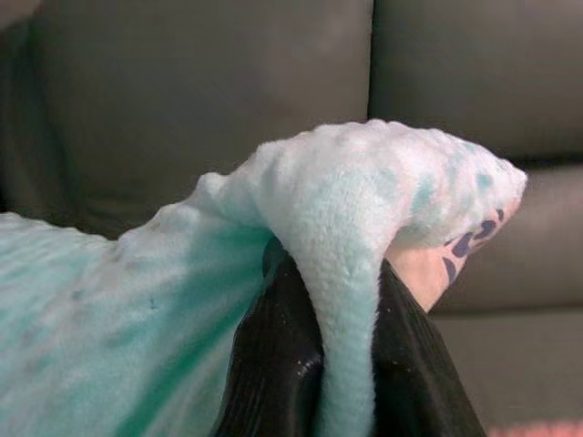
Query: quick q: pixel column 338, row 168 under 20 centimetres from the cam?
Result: Yes
